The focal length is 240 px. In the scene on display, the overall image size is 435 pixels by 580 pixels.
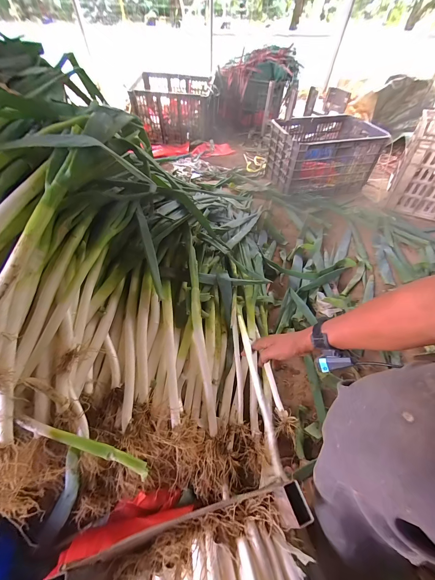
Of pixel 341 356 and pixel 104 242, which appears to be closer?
pixel 341 356

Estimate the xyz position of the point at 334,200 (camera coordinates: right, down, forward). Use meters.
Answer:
(0.575, -0.437, 1.159)

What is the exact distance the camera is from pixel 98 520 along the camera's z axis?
474mm

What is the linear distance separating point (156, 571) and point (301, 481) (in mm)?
304

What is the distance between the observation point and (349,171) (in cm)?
117.1

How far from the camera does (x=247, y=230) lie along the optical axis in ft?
2.892

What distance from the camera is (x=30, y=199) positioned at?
43.4cm

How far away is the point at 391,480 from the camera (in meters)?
0.174

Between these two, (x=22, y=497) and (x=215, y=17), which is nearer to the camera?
(x=22, y=497)

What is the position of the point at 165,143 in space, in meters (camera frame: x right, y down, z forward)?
(-0.331, -0.932, 1.499)

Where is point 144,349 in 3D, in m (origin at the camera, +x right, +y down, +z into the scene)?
(-0.171, 0.141, 0.556)

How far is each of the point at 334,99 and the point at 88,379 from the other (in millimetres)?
2227

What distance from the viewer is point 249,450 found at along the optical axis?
53.2cm

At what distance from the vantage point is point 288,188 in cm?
115.1

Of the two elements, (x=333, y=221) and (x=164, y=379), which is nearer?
(x=164, y=379)

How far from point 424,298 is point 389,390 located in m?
0.201

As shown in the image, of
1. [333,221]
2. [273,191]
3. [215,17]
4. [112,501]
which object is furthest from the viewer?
[215,17]

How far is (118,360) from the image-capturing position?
1.762 ft

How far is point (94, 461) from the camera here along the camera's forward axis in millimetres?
397

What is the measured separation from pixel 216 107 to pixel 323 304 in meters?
1.380

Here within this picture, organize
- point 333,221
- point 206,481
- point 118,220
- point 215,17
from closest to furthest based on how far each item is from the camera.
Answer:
1. point 206,481
2. point 118,220
3. point 333,221
4. point 215,17

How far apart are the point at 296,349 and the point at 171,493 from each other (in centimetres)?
39.3

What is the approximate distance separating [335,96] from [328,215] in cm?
119.8
